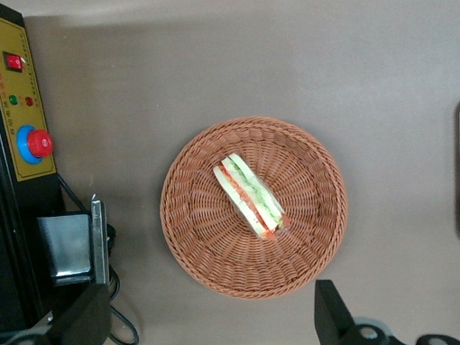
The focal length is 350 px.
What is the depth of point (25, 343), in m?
0.097
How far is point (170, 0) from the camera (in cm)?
55.9
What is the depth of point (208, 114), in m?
0.581
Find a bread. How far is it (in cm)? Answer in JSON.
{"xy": [251, 196], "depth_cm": 50.6}
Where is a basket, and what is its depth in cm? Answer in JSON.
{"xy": [196, 246], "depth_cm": 58.6}
